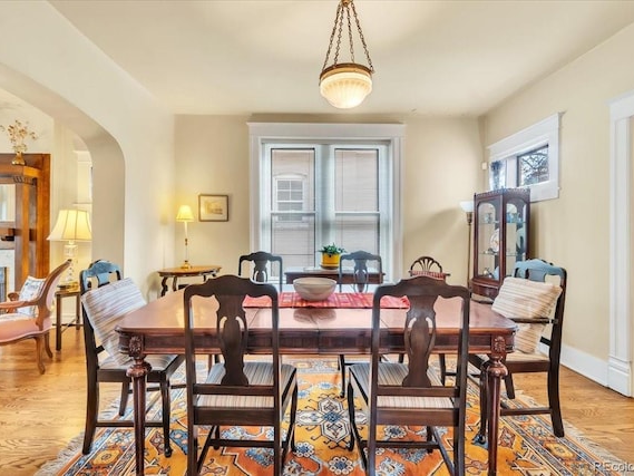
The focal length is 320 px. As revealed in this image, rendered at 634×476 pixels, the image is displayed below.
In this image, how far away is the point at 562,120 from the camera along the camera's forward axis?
121 inches

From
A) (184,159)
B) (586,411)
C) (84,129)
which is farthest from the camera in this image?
(184,159)

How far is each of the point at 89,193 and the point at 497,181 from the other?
17.1 ft

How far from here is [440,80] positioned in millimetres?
3307

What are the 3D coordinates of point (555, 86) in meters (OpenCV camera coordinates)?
(2.28, -1.45, 3.14)

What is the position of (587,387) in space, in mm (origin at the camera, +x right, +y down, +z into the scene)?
(2142, 1184, 2601)

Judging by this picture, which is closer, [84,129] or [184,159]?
[84,129]

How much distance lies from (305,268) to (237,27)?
8.55ft

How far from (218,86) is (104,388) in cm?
299

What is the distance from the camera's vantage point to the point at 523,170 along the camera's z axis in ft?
12.1

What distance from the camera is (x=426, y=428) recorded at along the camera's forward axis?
1.98 meters

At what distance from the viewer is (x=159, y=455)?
177 cm

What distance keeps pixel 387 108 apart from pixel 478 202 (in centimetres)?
158

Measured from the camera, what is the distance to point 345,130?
423cm

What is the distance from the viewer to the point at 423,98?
3740mm

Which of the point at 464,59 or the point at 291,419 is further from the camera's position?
the point at 464,59

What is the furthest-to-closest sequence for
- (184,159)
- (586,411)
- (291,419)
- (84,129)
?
(184,159), (84,129), (586,411), (291,419)

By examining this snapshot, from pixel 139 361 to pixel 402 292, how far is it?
1.24 m

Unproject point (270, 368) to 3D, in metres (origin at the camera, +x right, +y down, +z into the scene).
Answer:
(-0.26, 0.71, 1.74)

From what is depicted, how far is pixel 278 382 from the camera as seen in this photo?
1399 millimetres

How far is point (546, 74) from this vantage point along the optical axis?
3185mm

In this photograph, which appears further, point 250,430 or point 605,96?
point 605,96

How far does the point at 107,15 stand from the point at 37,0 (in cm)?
39
